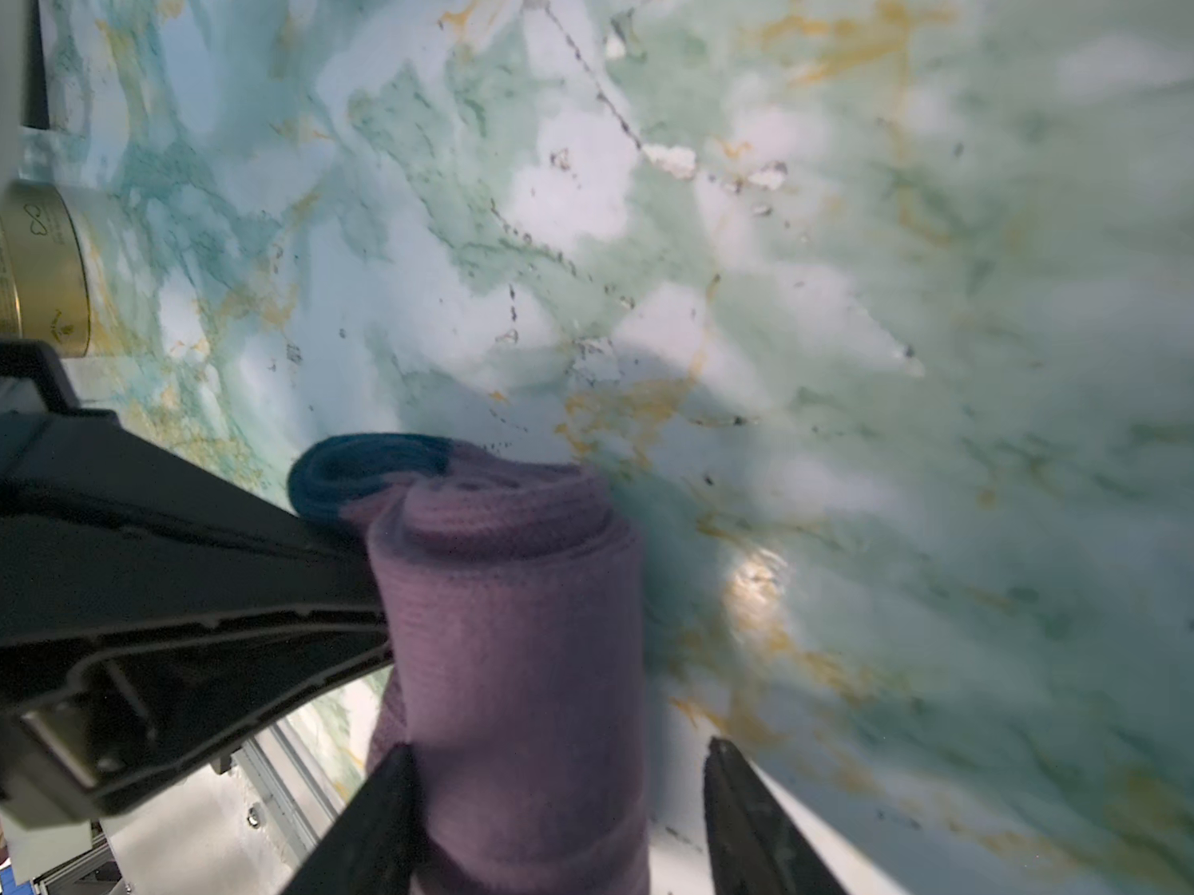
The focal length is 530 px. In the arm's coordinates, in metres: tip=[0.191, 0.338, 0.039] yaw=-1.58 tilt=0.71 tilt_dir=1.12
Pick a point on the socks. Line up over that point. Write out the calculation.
Socks: pixel (511, 631)
Where the gripper would land: (550, 771)
Offset right in the image ~ 0.003 m
Offset up in the image ~ 0.030 m
Image right, in the arm's axes = (cos(yaw), sin(yaw)) = (cos(-1.58), sin(-1.58)) = (-0.009, -1.000)
Image up, in the arm's axes = (-sin(yaw), cos(yaw)) = (1.000, -0.009)
Move = offset right * image right + offset up * image up = 0.003 * (-0.009, -1.000) + 0.030 * (1.000, -0.009) = (0.030, -0.003) m
Target = tip + move = (0.191, 0.338) + (0.030, -0.003) = (0.221, 0.335) m
Distance to move = sqrt(0.030**2 + (-0.003)**2) = 0.030 m
Lined up before moving (within 0.02 m)? 0.030 >= 0.02, so no
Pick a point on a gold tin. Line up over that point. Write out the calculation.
Gold tin: pixel (38, 265)
Where the gripper would land: (550, 771)
Offset right in the image ~ -0.360 m
Offset up in the image ~ 0.115 m
Image right, in the arm's axes = (cos(yaw), sin(yaw)) = (cos(-1.58), sin(-1.58)) = (-0.009, -1.000)
Image up, in the arm's axes = (-sin(yaw), cos(yaw)) = (1.000, -0.009)
Move = offset right * image right + offset up * image up = -0.360 * (-0.009, -1.000) + 0.115 * (1.000, -0.009) = (0.118, 0.359) m
Target = tip + move = (0.191, 0.338) + (0.118, 0.359) = (0.309, 0.697) m
Distance to move = sqrt(0.118**2 + 0.359**2) = 0.378 m
Lined up before moving (within 0.02 m)? 0.378 >= 0.02, so no
